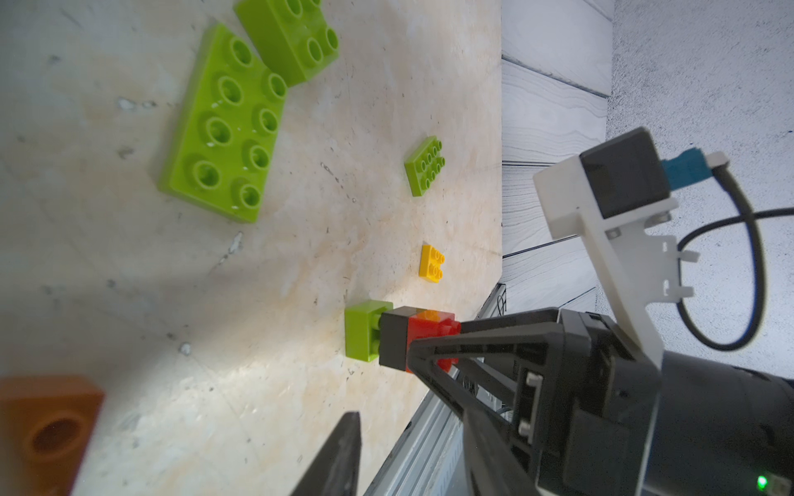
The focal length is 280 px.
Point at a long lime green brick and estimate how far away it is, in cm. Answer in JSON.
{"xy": [216, 169], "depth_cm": 9.9}
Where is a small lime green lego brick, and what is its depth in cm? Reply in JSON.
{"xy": [426, 162], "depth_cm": 25.7}
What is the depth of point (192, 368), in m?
0.105
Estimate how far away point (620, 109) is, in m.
0.559
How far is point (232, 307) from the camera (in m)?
0.118
